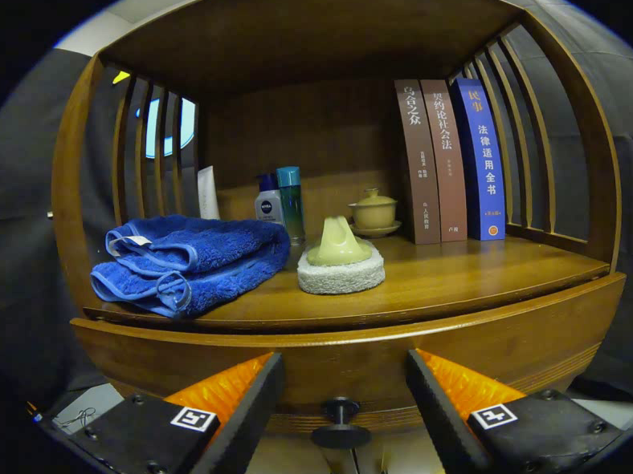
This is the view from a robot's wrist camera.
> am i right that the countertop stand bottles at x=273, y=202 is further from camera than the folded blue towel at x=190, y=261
Yep.
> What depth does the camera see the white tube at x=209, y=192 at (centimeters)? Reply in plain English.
From the lens, the white tube at x=209, y=192 is about 43.0 cm away.
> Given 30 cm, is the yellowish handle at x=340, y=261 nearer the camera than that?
Yep.
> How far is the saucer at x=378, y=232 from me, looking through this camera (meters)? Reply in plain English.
The saucer at x=378, y=232 is at a depth of 0.394 m.
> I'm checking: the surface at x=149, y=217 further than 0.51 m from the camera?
Nope.
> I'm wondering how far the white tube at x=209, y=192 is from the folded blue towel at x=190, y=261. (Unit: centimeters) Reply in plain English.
The straight-line distance between the folded blue towel at x=190, y=261 and the white tube at x=209, y=192 is 27.9 cm.
